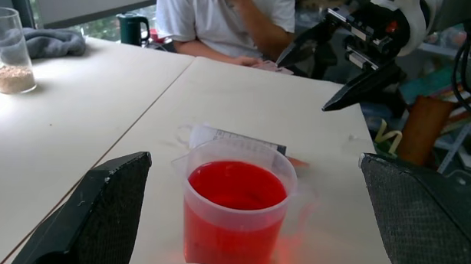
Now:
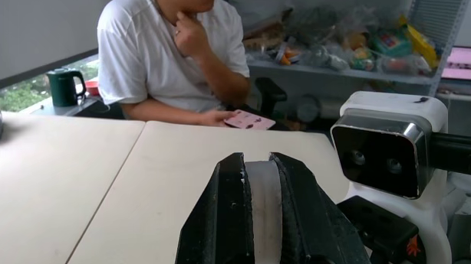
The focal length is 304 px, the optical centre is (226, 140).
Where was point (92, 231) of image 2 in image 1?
[143, 119]
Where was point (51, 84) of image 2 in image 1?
[121, 27]
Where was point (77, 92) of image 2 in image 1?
[142, 37]
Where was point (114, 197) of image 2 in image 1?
[162, 102]
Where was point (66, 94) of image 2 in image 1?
[133, 37]
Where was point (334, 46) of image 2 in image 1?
hidden
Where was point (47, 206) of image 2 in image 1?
[113, 100]
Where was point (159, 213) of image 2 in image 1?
[195, 117]
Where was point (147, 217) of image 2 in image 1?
[185, 118]
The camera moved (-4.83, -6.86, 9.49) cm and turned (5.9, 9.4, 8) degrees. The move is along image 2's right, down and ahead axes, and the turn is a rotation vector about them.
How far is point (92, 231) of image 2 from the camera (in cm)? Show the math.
Match in image 1: (143, 119)
Lens distortion: small
Corrected for the turn = (143, 119) rotated by (-5.9, -9.4, -8) degrees = (86, 166)
Parallax in y = 166 - 231 = -65 px
Pixels from centre = 166 - 140 = 26 px
Depth = (focal length * move down - pixels from centre * move ahead) / parallax = (304 * (-6.86) - 26 * 9.49) / (-65) = (-2085.44 - 246.74) / (-65) = -2332.18 / (-65) = 35.9 cm
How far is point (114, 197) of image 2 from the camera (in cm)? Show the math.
Match in image 1: (162, 102)
Lens distortion: small
Corrected for the turn = (162, 102) rotated by (-5.9, -9.4, -8) degrees = (105, 146)
Parallax in y = 146 - 197 = -51 px
Pixels from centre = 146 - 140 = 6 px
Depth = (focal length * move down - pixels from centre * move ahead) / parallax = (304 * (-6.86) - 6 * 9.49) / (-51) = (-2085.44 - 56.94) / (-51) = -2142.38 / (-51) = 42.0 cm
